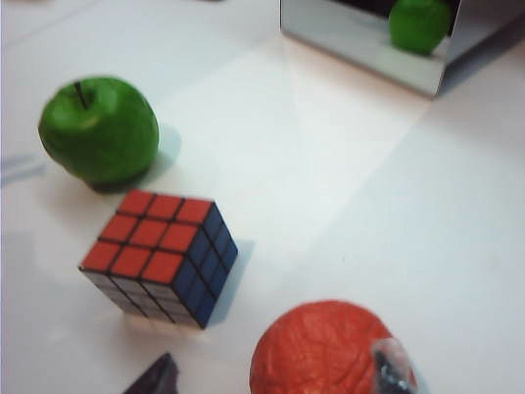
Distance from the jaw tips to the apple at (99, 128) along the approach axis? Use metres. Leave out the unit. 0.218
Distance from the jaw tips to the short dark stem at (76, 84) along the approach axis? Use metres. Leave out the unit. 0.246
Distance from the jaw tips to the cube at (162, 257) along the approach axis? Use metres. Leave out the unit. 0.118
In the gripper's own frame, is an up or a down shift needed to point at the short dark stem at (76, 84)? down
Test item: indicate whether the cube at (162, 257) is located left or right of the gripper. left
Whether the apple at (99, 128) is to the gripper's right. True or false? false
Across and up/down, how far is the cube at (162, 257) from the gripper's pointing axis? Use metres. 0.077 to the left, 0.073 down
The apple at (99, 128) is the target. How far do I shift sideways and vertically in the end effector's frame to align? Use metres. 0.147 to the left, 0.045 down
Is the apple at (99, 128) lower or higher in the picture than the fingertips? higher
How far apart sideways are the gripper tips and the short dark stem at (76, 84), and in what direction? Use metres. 0.170 to the left
